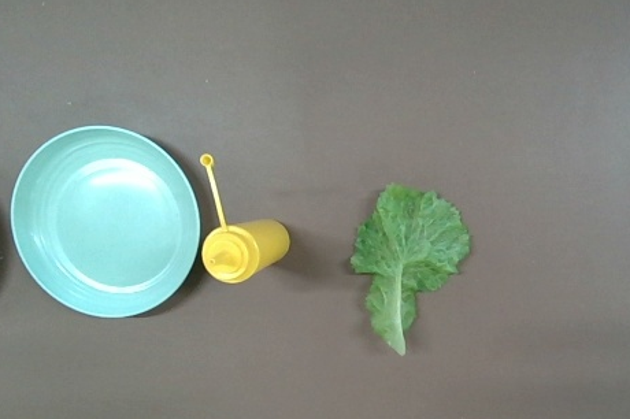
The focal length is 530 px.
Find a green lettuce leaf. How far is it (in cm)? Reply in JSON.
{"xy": [412, 244], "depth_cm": 55.2}
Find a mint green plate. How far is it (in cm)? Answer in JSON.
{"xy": [104, 207], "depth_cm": 56.6}
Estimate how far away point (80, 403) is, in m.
0.605
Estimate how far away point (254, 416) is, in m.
0.603
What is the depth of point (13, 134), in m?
0.562
